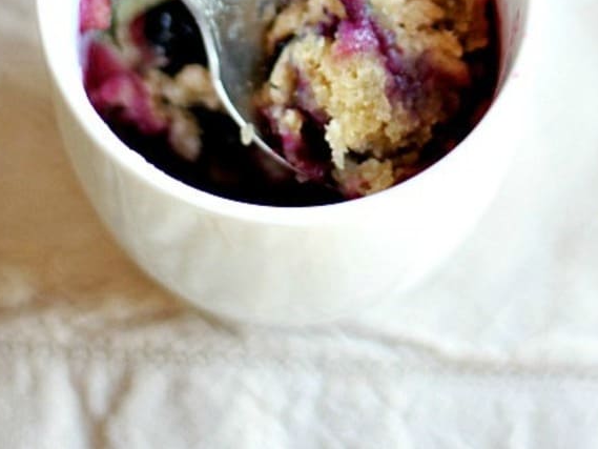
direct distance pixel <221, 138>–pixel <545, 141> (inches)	3
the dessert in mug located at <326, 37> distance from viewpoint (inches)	14
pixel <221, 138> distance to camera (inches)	14
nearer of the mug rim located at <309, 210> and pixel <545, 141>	mug rim located at <309, 210>
